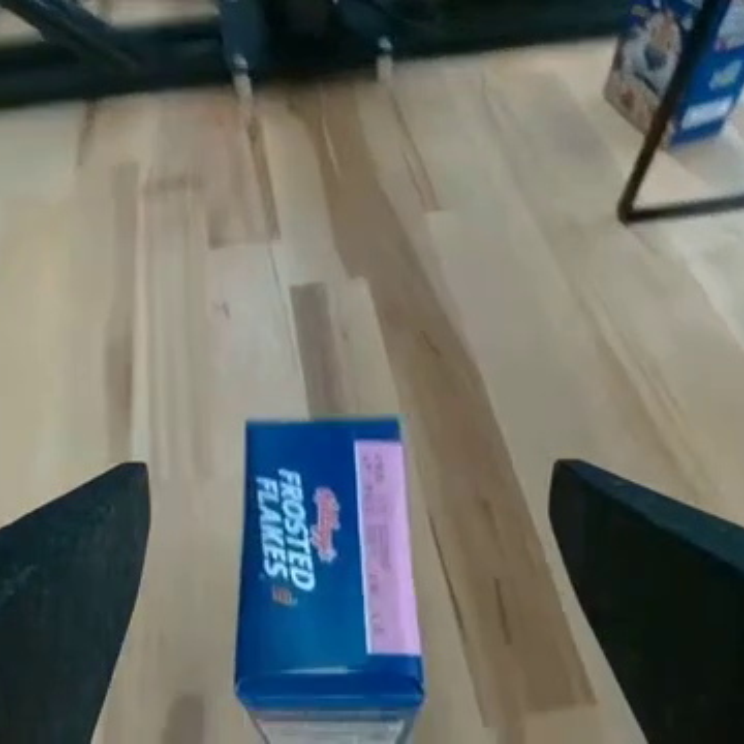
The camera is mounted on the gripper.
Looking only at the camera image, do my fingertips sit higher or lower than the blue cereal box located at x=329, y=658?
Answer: higher
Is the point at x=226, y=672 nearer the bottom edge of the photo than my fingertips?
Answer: yes
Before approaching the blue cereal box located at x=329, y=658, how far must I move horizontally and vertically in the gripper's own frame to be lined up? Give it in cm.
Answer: 0.3 centimetres left and 5.4 centimetres down
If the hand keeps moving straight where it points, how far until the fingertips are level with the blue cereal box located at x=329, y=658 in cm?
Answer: 1.9 centimetres
